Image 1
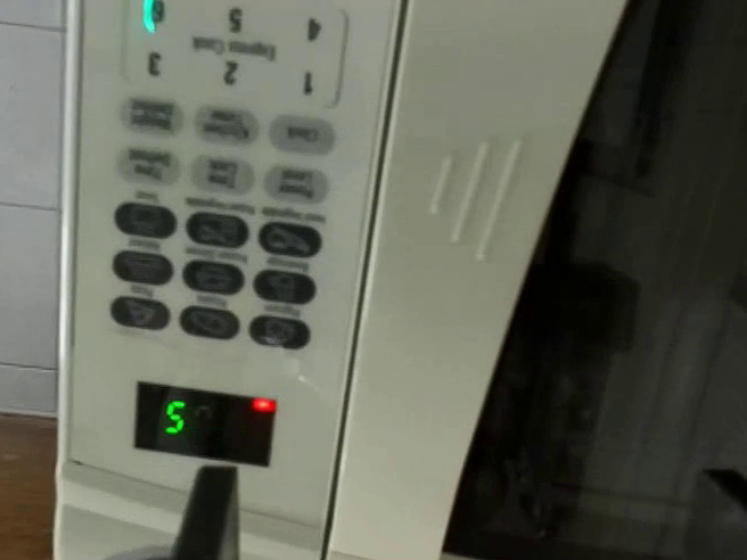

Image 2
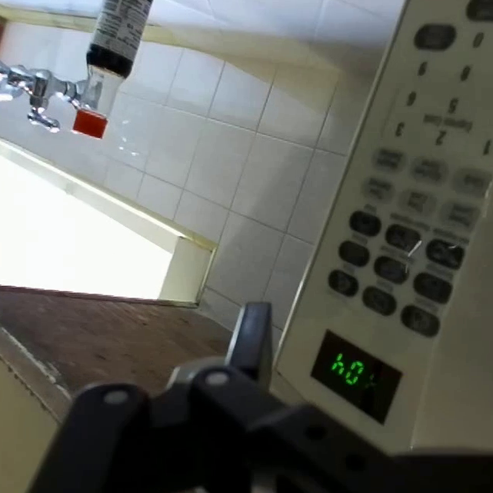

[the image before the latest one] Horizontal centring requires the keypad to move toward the right.
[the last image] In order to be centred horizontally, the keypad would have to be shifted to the left.
